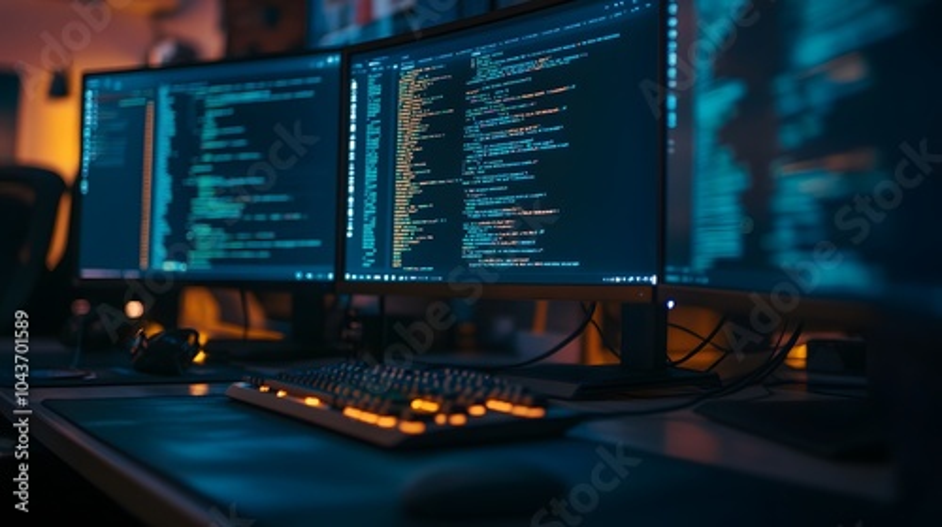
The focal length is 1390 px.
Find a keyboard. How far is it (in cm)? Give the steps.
Position in the image: (404, 403)
Opposite edges: (227, 392), (573, 418)
Size in pixels = √((573 - 227)² + (418 - 392)²) = 347 px
Physical size ≈ 34.9 cm
Distance from the camera = focal length × physical size / size in pixels = 1390 × 34.9 / 347 = 139.8 cm
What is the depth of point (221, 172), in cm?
217.2
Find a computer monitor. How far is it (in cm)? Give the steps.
Position in the image: (210, 174)
Opposite edges: (76, 209), (338, 142)
Size in pixels = √((338 - 76)² + (209 - 142)²) = 270 px
Physical size ≈ 42.4 cm
Distance from the camera = focal length × physical size / size in pixels = 1390 × 42.4 / 270 = 218.3 cm
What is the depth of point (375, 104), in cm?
200.2
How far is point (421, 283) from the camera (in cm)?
189.7
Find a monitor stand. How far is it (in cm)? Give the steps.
Position in the image: (626, 371)
Opposite edges: (502, 375), (713, 373)
Size in pixels = √((713 - 502)² + (375 - 373)²) = 211 px
Physical size ≈ 26.3 cm
Distance from the camera = focal length × physical size / size in pixels = 1390 × 26.3 / 211 = 173.3 cm
